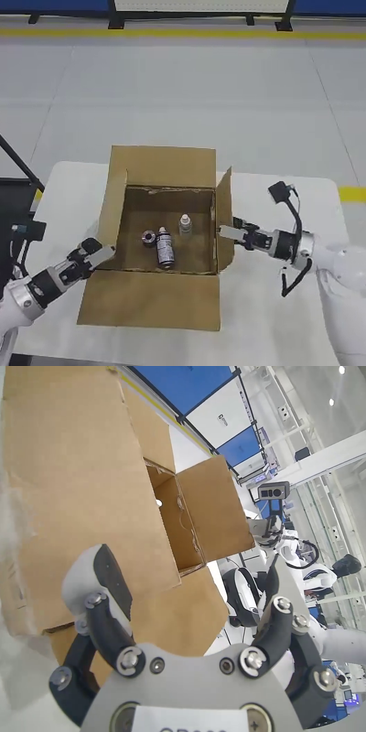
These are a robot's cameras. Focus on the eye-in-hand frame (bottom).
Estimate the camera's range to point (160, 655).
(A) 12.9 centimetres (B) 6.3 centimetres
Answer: B
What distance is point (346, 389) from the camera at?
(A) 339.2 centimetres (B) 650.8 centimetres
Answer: A
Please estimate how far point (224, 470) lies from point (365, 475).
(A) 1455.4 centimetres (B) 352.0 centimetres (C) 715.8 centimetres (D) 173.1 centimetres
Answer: C
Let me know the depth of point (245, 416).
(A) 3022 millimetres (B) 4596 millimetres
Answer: A
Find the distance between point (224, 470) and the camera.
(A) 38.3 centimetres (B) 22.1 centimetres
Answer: A
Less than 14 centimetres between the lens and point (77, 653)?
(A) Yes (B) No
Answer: A
